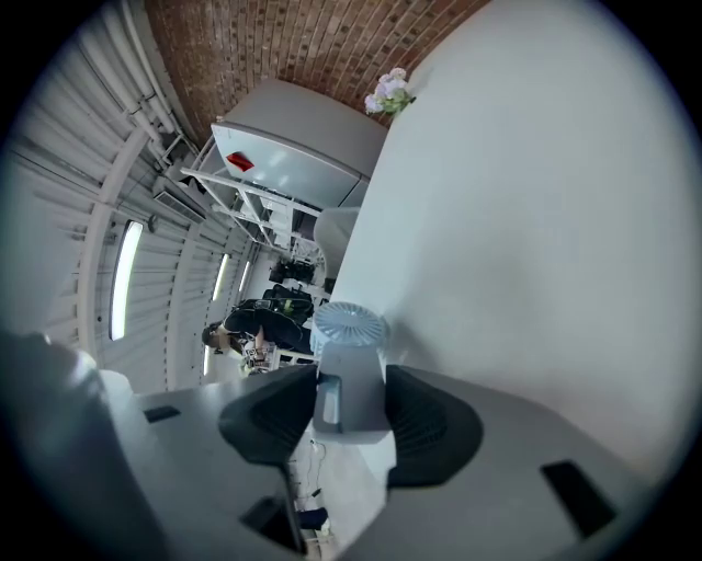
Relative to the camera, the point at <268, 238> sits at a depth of two thousand seven hundred fifty-two millimetres.
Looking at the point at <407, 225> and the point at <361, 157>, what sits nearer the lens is the point at <407, 225>.
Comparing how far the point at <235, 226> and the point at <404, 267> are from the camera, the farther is the point at <235, 226>.
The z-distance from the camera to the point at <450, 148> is one hundred fifty-seven millimetres.
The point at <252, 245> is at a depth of four thousand eight hundred eighty-six millimetres.
